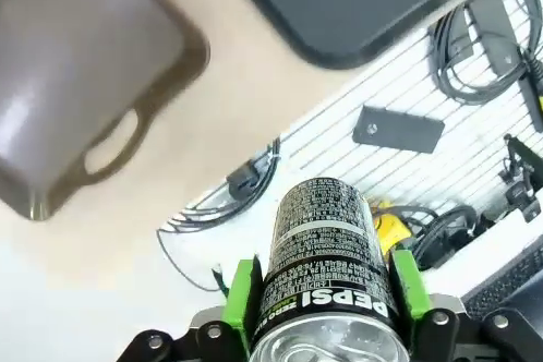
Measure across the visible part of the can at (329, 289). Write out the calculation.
Physical size: about 4.0 cm
Opposite edges: (262, 292), (389, 288)
Size in the image = sqrt((389 - 262)^2 + (292 - 288)^2) = 127 px
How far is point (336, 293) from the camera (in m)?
0.106
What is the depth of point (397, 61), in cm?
55.8
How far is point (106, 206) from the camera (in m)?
0.395
